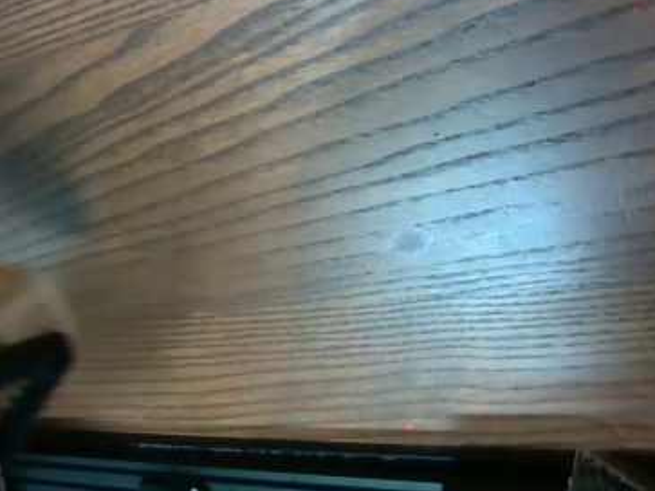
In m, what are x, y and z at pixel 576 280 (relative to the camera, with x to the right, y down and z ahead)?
(0.081, 0.012, 0.198)

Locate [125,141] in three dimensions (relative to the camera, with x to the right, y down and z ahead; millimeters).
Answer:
(-76, -39, 215)

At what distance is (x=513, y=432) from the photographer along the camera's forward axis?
9.74 inches

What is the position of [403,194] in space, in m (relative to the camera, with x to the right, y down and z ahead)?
(0.025, -0.017, 0.197)

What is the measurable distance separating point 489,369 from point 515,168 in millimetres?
86

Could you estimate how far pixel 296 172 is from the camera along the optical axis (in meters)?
0.203

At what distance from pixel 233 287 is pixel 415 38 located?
0.407ft

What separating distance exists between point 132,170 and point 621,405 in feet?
0.669

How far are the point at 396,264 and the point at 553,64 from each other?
3.29 inches

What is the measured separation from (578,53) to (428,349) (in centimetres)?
12.0

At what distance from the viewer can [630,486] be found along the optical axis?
81mm

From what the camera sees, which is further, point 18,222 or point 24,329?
point 18,222

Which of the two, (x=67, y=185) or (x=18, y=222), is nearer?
(x=67, y=185)

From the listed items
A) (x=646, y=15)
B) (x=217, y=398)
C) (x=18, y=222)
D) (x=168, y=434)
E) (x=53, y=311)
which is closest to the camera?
(x=646, y=15)

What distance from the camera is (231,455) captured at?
0.299 m

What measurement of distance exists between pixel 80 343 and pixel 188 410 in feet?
0.220

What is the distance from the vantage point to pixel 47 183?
23.7 cm

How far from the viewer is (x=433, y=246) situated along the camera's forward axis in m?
0.206

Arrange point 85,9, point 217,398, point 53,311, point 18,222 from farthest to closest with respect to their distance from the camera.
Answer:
point 217,398
point 18,222
point 53,311
point 85,9

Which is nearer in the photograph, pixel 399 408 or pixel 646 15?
pixel 646 15

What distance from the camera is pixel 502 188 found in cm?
18.7

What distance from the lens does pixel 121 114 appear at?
208 mm

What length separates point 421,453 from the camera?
26.0cm
